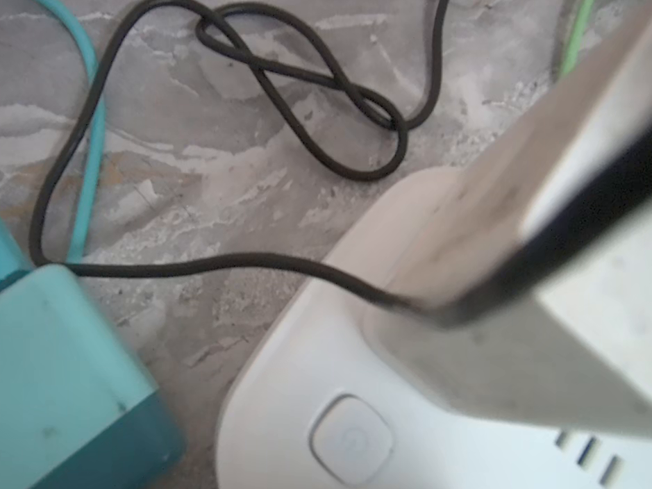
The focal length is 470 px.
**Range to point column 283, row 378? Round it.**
10 centimeters

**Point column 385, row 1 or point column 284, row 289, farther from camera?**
point column 385, row 1

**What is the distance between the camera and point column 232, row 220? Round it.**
13 centimeters

